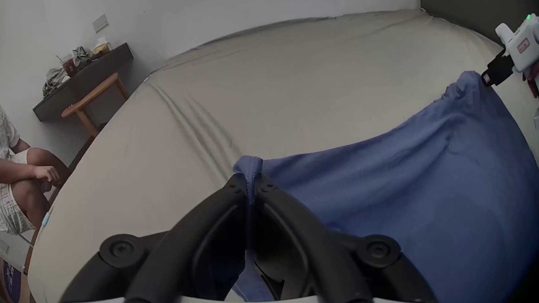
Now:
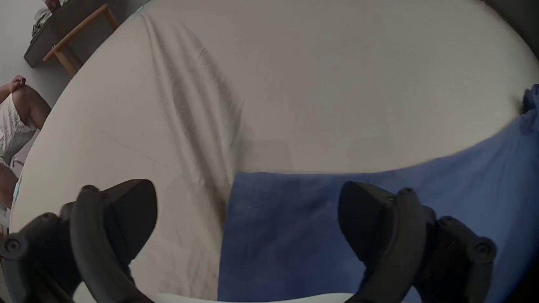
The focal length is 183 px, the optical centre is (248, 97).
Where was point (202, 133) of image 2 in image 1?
[216, 152]
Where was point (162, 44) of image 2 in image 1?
[179, 110]
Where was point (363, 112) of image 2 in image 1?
[290, 131]
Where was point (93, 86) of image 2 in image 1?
[129, 138]
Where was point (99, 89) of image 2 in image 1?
[136, 140]
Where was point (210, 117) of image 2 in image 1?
[218, 144]
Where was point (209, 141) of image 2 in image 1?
[220, 154]
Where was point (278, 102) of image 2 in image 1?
[250, 134]
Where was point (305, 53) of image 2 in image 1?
[264, 108]
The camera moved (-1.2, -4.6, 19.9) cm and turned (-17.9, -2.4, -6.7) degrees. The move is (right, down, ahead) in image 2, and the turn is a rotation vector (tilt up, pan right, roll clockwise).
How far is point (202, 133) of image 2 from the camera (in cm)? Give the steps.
In image 1: (216, 152)
Lens distortion: small
Without the rotation = (216, 152) rotated by (17.9, 2.4, 6.7) degrees = (222, 90)
Parallax in y = 90 - 133 = -43 px
Pixels from centre = 90 - 97 = -7 px
Depth = (focal length * move down - pixels from centre * move ahead) / parallax = (183 * (-4.6) - (-7) * 19.9) / (-43) = (-841.8 - (-139.3)) / (-43) = -702.5 / (-43) = 16.3 cm
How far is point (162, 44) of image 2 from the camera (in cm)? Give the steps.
In image 1: (179, 110)
Lens distortion: too large to triangulate
Depth by eye ≈ 32.5 cm
